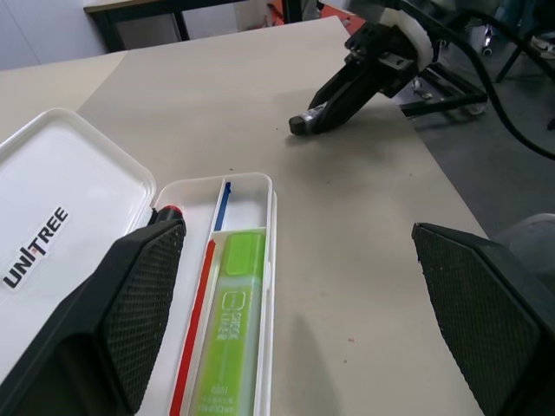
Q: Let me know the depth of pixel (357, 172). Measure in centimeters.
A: 27.3cm
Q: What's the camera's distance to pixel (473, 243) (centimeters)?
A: 7.6cm
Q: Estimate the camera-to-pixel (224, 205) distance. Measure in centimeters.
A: 25.0cm
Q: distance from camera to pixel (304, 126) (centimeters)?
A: 31.4cm
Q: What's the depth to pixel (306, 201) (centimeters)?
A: 25.3cm
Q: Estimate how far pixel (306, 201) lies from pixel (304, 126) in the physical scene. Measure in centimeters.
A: 9.3cm
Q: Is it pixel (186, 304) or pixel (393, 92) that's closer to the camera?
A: pixel (186, 304)
